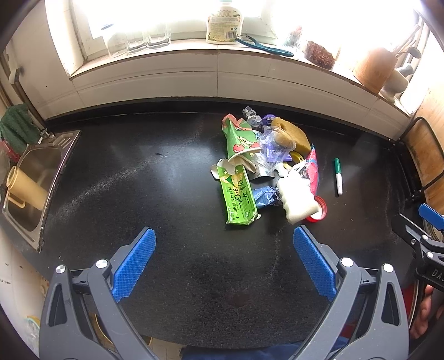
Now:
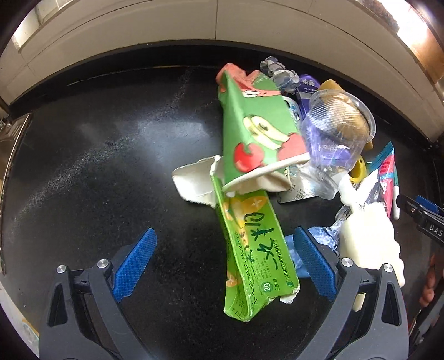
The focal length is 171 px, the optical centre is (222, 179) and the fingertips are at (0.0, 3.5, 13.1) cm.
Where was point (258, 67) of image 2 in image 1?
[242, 115]
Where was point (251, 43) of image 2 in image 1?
[237, 98]
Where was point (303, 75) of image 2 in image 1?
[267, 114]
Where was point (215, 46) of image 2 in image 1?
[217, 102]
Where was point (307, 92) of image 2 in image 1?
[268, 125]
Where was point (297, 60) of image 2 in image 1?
[264, 106]
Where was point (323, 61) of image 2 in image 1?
[280, 103]
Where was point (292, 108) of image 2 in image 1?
[256, 135]
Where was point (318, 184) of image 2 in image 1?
[268, 170]
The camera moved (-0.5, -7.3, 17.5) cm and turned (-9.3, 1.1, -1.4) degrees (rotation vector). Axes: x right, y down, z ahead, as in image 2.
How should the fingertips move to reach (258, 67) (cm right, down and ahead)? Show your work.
In image 1: (242, 115)
Lens distortion: too large to triangulate
Depth ≈ 20.4 cm
Right of the camera ≈ 5.1 cm
Down from the camera ≈ -16.1 cm
From the fingertips = (right, down, depth) − fingertips = (5.1, -16.1, 20.4) − (0.0, 3.5, 13.1) = (5.1, -19.6, 7.3) cm
Would the fingertips close on that exact spot? no
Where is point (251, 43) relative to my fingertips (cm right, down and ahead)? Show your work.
In image 1: (237, 98)
Lens distortion: too large to triangulate
Depth ≈ 17.8 cm
Right of the camera ≈ 4.0 cm
Down from the camera ≈ -19.0 cm
From the fingertips = (right, down, depth) − fingertips = (4.0, -19.0, 17.8) − (0.0, 3.5, 13.1) = (4.0, -22.5, 4.7) cm
Would the fingertips close on that exact spot? no
